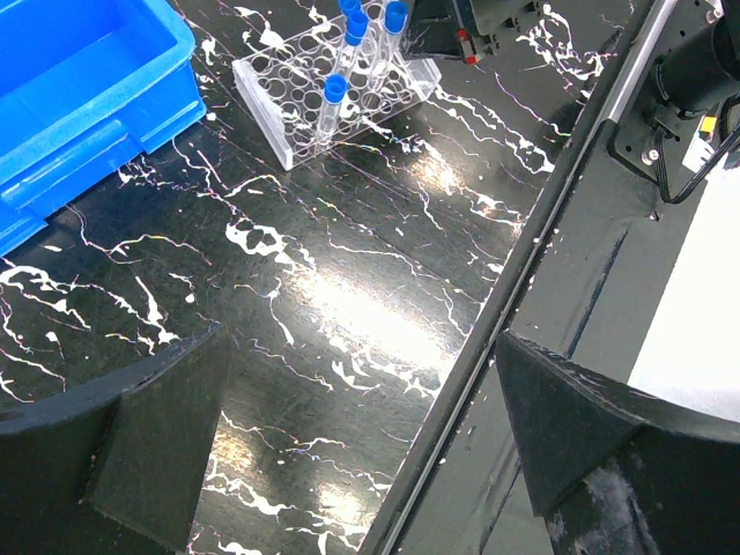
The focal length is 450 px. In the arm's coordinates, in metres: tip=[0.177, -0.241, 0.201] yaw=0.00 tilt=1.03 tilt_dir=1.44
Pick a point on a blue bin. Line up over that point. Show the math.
Blue bin: pixel (75, 95)
Where the gripper would land: (312, 344)
Error right in the image: about -0.172 m
Error up in the image: about 0.170 m
Image right, in the arm's axes = (cos(yaw), sin(yaw)) = (cos(0.00), sin(0.00)) = (1.000, 0.000)
Image up, in the arm's axes = (-sin(yaw), cos(yaw)) = (0.000, 1.000)
Move = error right * image right + error up * image up = -0.172 * (1.000, 0.000) + 0.170 * (0.000, 1.000) = (-0.172, 0.170) m
New position = tip + move = (0.177, -0.241) + (-0.172, 0.170) = (0.005, -0.071) m
Length of the move = sqrt((-0.172)^2 + 0.170^2) = 0.242 m
Already lined up (within 0.02 m)? 0.242 >= 0.02, so no
